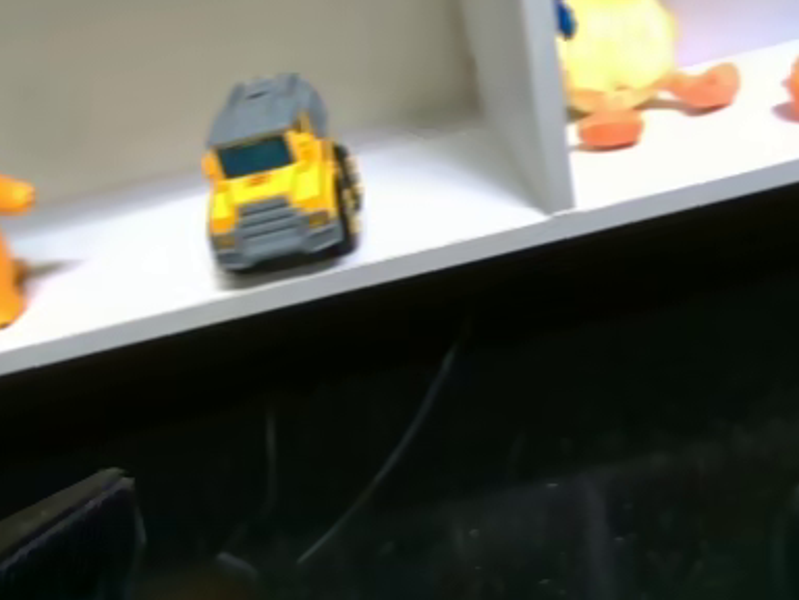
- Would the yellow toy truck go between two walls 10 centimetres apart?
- Yes.
